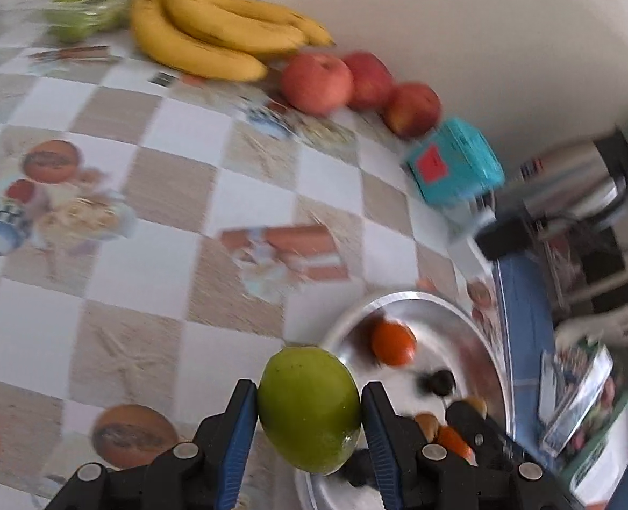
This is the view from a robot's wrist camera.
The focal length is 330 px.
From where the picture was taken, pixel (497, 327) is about 35 centimetres away.
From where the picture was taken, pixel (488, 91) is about 42 centimetres away.
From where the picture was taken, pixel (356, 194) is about 31 centimetres away.
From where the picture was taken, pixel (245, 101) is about 29 centimetres away.
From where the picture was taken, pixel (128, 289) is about 18 centimetres away.
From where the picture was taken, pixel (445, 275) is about 33 centimetres away.
